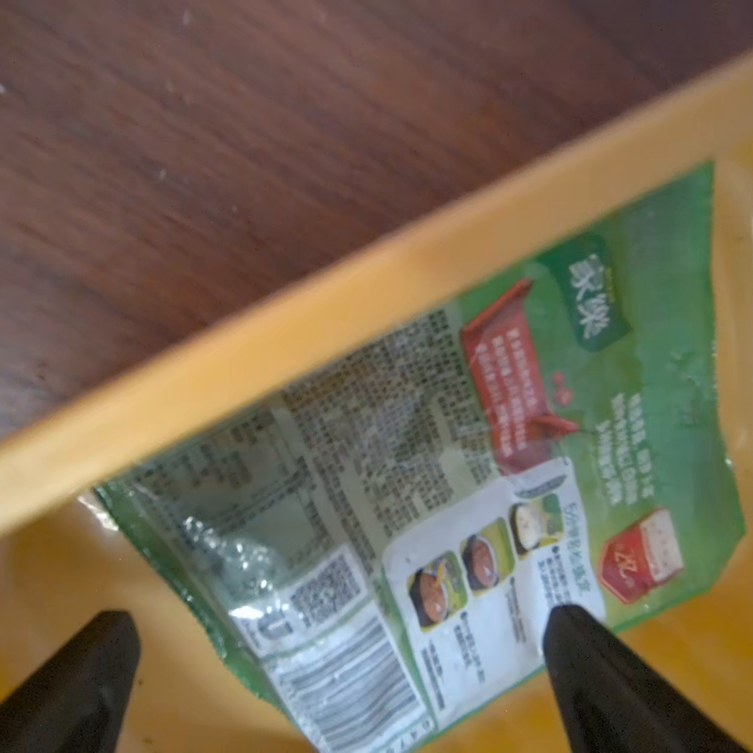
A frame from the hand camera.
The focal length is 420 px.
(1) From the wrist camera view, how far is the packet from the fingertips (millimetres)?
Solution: Around 54 mm to the packet.
